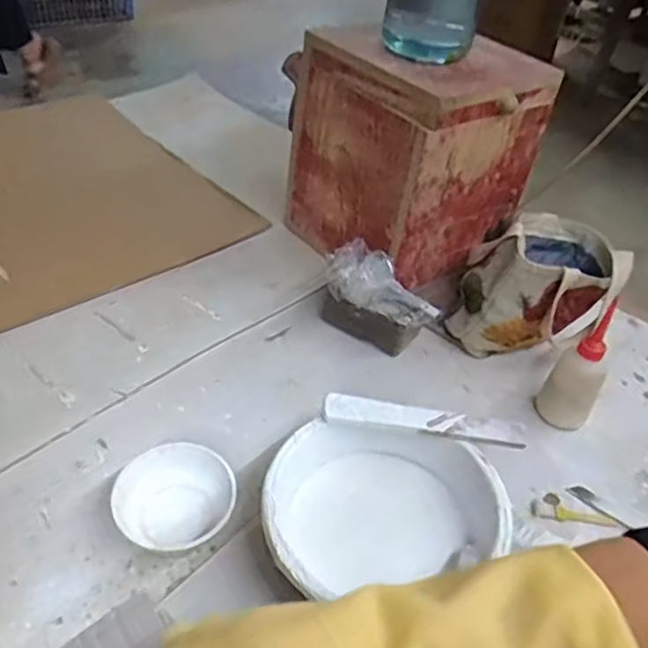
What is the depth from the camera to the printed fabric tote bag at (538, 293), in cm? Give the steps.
Edges: (460, 279), (628, 279)
Actual span parallel to the image plane ≈ 22.8 cm
Span in the image = 628 - 460 = 168 px
Focal length ≈ 670 px
Depth = focal length * actual span / span in the image = 670 * 22.8 / 168 = 90.9 cm
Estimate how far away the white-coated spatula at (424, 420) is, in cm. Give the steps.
Edges: (323, 405), (524, 435)
Actual span parallel to the image plane ≈ 20.6 cm
Span in the image = sqrt((524 - 323)^2 + (435 - 405)^2) = 203 px
Depth = focal length * actual span / span in the image = 670 * 20.6 / 203 = 68.0 cm
